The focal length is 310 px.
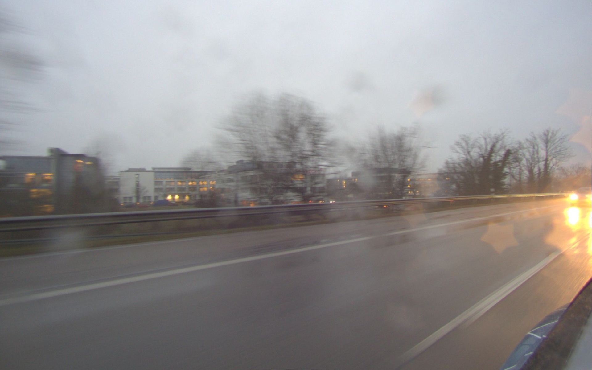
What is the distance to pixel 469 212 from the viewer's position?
17.2 m

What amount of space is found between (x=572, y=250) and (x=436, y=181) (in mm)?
39259

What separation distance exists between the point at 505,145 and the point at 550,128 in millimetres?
19778

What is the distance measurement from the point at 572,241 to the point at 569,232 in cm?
196

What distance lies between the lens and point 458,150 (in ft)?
139

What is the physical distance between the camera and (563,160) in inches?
1892

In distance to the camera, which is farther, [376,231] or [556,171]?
[556,171]

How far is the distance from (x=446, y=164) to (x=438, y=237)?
4190cm

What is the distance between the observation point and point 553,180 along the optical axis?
48897 millimetres

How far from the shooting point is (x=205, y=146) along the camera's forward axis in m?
35.0

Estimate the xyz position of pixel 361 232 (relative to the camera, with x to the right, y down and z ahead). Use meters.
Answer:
(2.16, 1.52, 9.58)

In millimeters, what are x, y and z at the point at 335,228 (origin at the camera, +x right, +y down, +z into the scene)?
(1515, 1561, 10684)

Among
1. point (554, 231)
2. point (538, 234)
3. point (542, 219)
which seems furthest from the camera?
point (542, 219)

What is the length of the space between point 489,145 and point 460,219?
113 ft

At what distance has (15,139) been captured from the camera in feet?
29.7

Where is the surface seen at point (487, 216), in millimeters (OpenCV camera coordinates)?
(9360, 1612, 14648)

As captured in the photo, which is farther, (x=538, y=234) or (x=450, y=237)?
(x=538, y=234)

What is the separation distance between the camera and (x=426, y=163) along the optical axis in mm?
28490

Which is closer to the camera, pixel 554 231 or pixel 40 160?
pixel 554 231

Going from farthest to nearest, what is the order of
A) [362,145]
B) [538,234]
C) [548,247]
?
[362,145] → [538,234] → [548,247]

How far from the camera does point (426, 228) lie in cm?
1033

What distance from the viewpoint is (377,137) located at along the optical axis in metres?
24.8

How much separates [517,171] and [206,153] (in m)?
48.2
